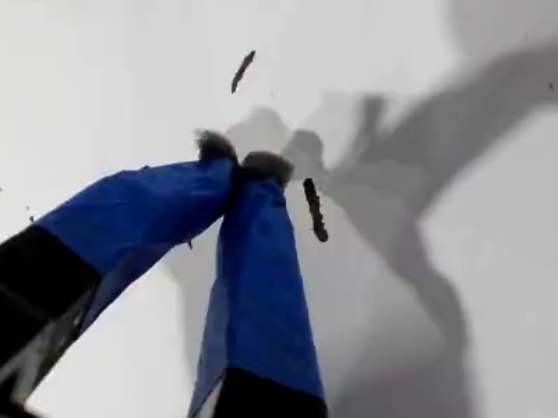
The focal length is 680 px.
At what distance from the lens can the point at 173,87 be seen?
0.584ft

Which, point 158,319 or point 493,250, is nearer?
point 493,250

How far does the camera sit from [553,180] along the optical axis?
5.70 inches

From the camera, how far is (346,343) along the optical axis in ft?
0.57

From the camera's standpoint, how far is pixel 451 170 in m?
0.15

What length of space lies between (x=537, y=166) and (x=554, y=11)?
30 millimetres

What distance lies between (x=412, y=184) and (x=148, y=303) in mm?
89

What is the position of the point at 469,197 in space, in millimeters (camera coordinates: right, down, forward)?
(41, -2, 153)

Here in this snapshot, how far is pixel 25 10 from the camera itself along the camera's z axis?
197mm

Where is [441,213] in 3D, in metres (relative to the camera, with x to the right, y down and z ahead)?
(0.036, 0.001, 0.156)

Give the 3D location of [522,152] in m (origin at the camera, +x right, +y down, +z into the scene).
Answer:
(0.050, -0.012, 0.146)

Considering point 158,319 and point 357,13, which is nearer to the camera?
point 357,13

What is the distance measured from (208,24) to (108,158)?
49 millimetres

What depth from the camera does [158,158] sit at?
0.18m

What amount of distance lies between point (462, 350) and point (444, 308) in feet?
0.04

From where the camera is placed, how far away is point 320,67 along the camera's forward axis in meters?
0.16

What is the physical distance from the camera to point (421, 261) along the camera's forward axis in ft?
0.53

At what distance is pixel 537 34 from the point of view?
0.458ft

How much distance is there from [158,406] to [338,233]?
0.09 m

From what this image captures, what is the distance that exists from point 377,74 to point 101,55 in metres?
0.08
